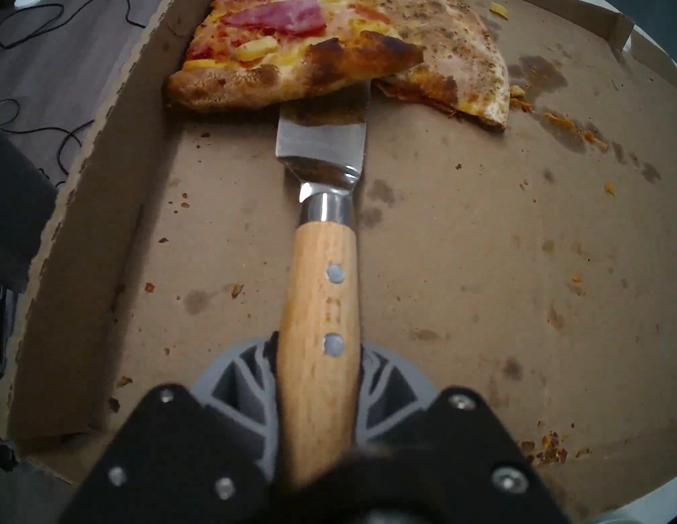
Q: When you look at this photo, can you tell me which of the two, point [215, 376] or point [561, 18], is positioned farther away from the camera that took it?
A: That's point [561, 18].
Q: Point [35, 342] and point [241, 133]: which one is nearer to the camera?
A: Point [35, 342], it seems.
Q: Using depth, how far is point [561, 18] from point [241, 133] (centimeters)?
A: Estimated: 37.4 cm.
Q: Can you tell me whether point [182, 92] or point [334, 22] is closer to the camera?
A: It looks like point [182, 92] is nearer.
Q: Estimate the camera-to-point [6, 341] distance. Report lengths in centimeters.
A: Roughly 40.9 cm from the viewpoint.
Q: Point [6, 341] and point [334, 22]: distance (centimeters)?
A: Looks like 63.8 cm.
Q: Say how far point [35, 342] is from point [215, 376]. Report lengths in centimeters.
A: It's about 6.7 cm.
